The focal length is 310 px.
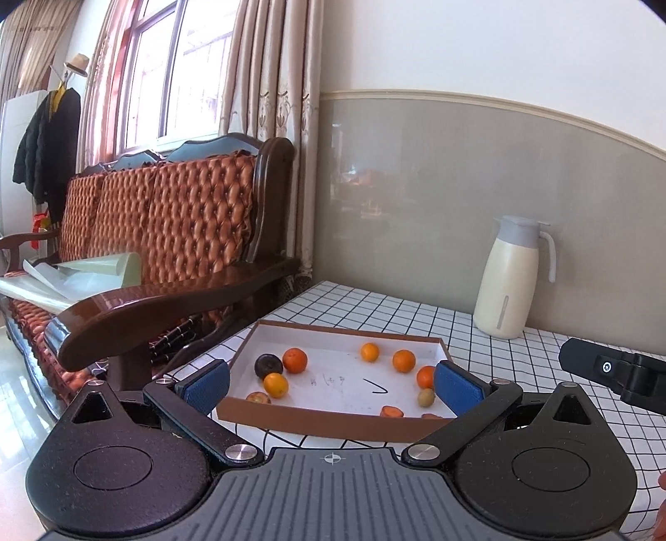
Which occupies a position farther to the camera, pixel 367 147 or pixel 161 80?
pixel 161 80

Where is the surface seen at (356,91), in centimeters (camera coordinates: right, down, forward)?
(6.5, -54.3, 73.8)

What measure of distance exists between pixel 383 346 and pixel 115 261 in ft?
2.948

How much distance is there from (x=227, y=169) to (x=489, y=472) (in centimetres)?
87.0

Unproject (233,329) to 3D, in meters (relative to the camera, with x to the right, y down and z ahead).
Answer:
(-0.246, 0.105, 0.742)

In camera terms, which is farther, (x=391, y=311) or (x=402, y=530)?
(x=391, y=311)

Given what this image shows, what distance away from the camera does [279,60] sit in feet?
2.389

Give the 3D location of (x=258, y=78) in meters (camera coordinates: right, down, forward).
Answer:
(-0.223, -0.624, 0.756)

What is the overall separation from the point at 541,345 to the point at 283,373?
1.898 ft

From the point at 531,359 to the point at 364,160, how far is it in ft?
2.112

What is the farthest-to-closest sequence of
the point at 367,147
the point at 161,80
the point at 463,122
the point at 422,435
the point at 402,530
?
the point at 161,80 → the point at 367,147 → the point at 463,122 → the point at 422,435 → the point at 402,530

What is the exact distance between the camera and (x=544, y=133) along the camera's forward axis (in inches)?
22.30

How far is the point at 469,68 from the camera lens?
60.3cm

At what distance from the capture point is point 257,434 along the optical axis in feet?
1.138

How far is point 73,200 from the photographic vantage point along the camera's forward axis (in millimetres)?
1229

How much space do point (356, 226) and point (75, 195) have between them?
157.3 centimetres

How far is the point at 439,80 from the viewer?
648 mm

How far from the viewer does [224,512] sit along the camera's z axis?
41 mm

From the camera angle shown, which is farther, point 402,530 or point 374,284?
point 374,284

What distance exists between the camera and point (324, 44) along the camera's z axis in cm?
74.2

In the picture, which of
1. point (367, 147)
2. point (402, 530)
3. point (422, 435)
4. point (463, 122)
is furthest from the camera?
point (367, 147)

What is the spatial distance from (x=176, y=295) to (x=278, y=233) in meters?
0.407

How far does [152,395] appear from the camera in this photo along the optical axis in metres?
0.078
